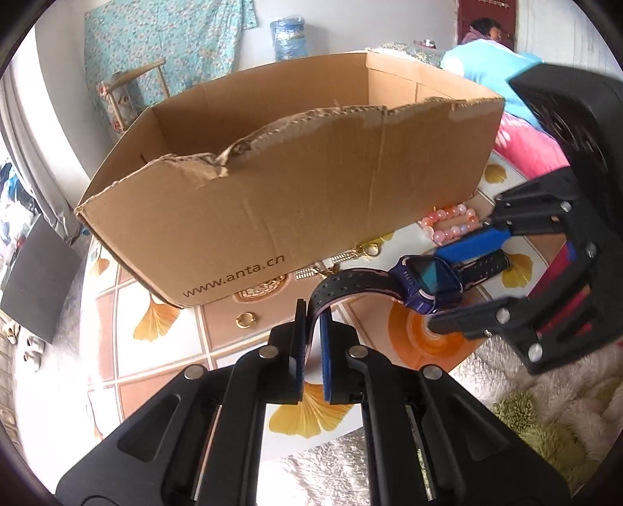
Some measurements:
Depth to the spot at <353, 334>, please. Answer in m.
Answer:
0.093 meters or so.
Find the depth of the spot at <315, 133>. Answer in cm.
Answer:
9.5 centimeters or so.
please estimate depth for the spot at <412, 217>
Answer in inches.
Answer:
About 7.1 inches from the camera.
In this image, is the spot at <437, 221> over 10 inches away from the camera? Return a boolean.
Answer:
false
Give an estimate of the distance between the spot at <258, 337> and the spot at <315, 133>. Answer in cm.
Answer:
About 12.5 centimeters apart.
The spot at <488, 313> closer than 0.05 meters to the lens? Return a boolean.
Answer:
false
